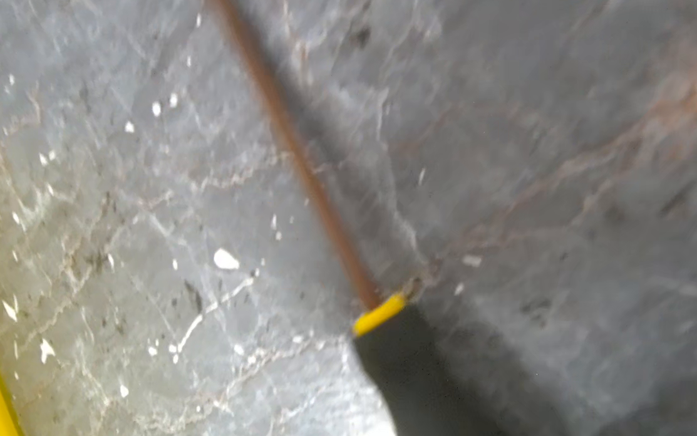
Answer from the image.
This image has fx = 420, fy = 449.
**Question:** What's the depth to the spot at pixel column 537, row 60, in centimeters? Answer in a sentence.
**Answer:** From the lens, the spot at pixel column 537, row 60 is about 8.5 cm away.

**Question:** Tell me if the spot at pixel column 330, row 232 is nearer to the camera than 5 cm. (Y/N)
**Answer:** N

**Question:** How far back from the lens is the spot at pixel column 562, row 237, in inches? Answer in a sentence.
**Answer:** The depth of the spot at pixel column 562, row 237 is 3.4 in.

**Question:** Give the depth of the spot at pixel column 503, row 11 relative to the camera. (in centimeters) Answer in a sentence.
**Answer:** The camera sees the spot at pixel column 503, row 11 at a depth of 8.7 cm.

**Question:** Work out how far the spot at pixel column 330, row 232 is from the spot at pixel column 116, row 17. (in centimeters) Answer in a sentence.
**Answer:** distance from the spot at pixel column 330, row 232 to the spot at pixel column 116, row 17 is roughly 9.0 cm

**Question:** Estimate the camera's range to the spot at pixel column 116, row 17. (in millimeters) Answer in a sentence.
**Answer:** Seen from the camera, the spot at pixel column 116, row 17 lies at a depth of 138 mm.

